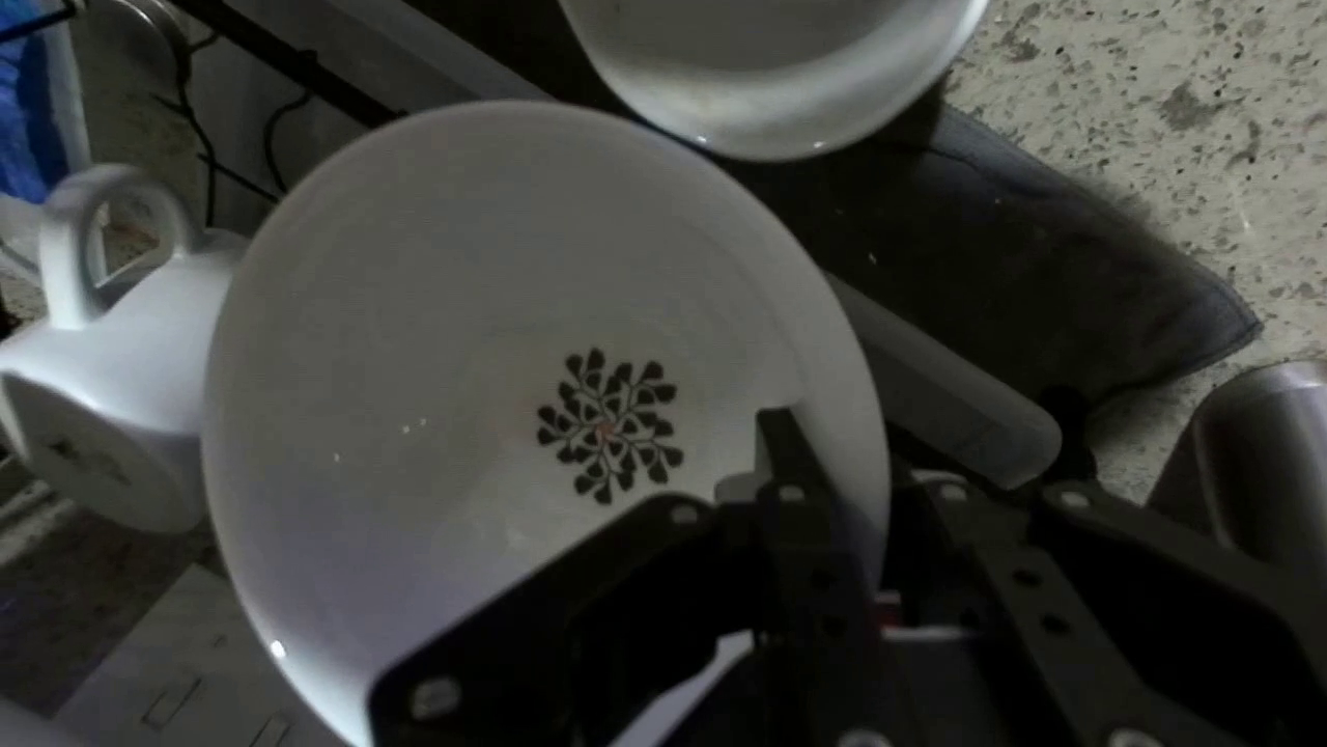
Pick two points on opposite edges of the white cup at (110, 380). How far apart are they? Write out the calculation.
Physical size ≈ 14.6 cm
Edge pixels: (90, 508), (143, 171)
Size in the image = √((143 − 90)² + (508 − 171)²) = 341 px
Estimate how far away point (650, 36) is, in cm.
20.7
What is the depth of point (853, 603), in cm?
9.3
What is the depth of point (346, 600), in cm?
18.1
